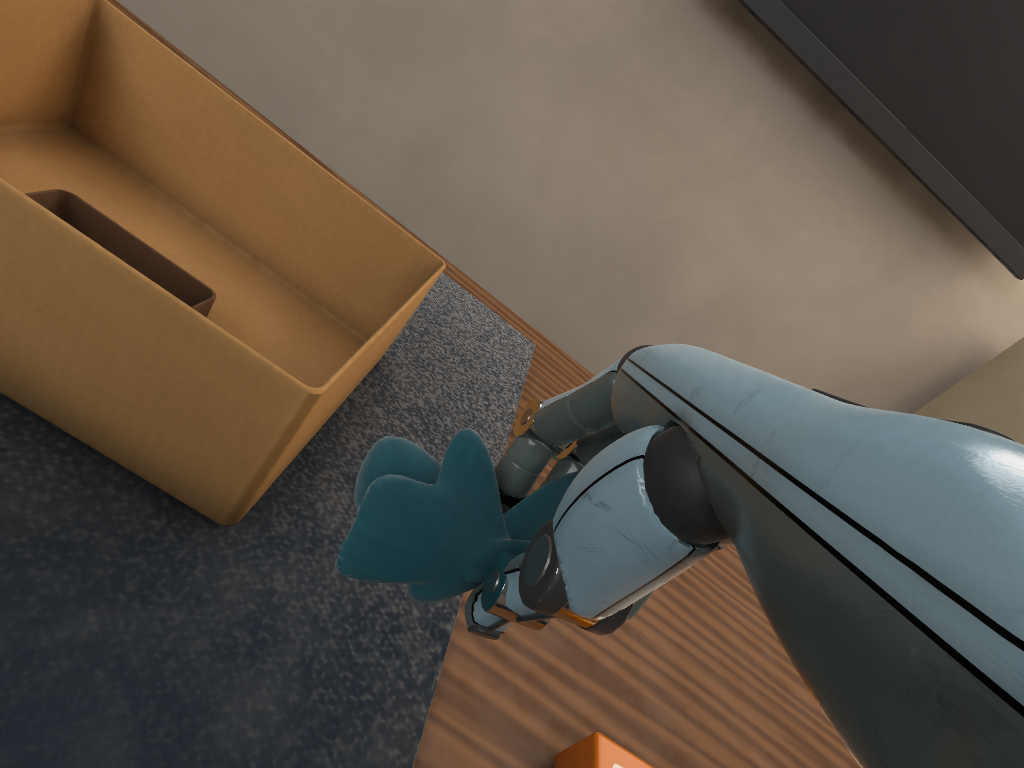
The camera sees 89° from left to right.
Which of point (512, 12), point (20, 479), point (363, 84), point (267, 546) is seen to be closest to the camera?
point (20, 479)

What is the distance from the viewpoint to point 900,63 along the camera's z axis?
3.660 feet

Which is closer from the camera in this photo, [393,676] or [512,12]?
[393,676]

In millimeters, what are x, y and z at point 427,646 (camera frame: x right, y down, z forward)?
(-63, 195, 388)

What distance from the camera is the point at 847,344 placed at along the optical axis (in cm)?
148.2

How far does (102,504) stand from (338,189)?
0.354m

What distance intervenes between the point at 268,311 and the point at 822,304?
4.720 ft

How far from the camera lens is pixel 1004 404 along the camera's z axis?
1.268 m

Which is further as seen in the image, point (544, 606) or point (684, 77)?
point (684, 77)

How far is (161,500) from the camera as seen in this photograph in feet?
1.124

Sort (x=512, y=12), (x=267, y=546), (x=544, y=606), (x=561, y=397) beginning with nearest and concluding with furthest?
(x=544, y=606), (x=561, y=397), (x=267, y=546), (x=512, y=12)

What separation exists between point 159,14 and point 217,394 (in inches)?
64.28

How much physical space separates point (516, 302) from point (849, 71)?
94.0 centimetres

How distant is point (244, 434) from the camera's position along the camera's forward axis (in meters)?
0.313

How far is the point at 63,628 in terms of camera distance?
10.53 inches

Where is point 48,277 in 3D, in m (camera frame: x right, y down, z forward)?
(-0.249, -0.057, 0.281)

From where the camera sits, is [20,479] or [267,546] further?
[267,546]

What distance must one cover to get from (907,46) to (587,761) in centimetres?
144.9

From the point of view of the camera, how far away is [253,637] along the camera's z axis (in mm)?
320

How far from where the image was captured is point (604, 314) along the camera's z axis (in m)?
1.550

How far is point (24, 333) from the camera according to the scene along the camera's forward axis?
301mm

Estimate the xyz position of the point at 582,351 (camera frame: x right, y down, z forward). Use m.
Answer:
(0.217, -0.100, 1.612)

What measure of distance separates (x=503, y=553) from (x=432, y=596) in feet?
0.096
